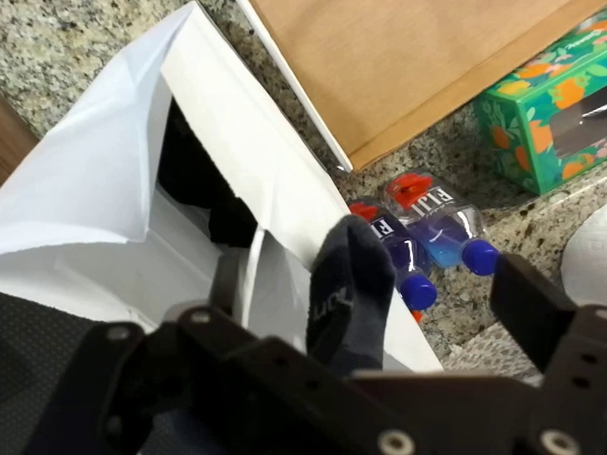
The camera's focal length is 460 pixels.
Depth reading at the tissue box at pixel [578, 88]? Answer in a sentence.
Its depth is about 476 mm.
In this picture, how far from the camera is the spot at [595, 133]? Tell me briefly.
503 mm or so.
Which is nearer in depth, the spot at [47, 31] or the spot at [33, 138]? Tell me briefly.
Closer: the spot at [47, 31]
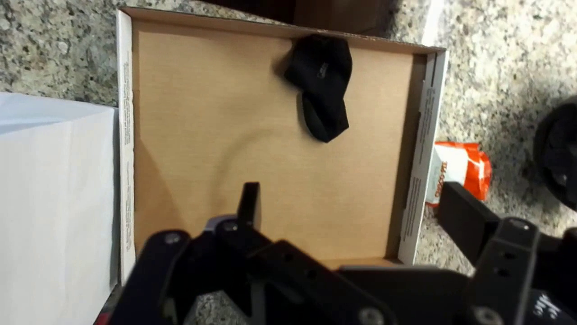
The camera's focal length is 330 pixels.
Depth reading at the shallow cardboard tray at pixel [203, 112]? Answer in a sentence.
Its depth is about 414 mm.
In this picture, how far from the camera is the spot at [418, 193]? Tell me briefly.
489 mm or so.
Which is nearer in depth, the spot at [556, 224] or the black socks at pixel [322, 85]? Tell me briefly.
Closer: the black socks at pixel [322, 85]
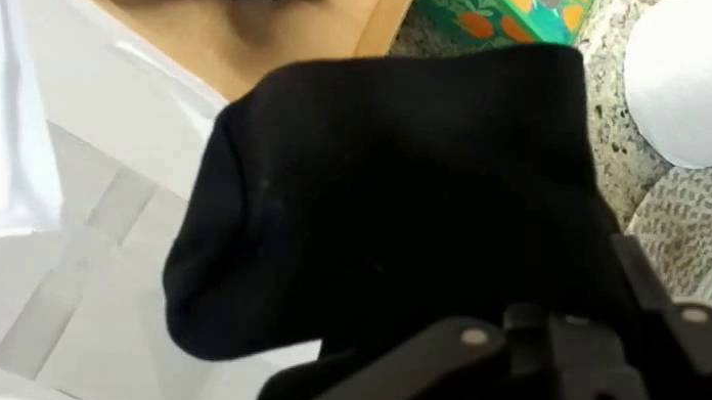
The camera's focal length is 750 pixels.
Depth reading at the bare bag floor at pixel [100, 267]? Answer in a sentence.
Its depth is about 525 mm.
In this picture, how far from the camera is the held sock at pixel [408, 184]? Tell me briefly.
150 mm or so.
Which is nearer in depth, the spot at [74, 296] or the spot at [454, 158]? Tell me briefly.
Closer: the spot at [454, 158]
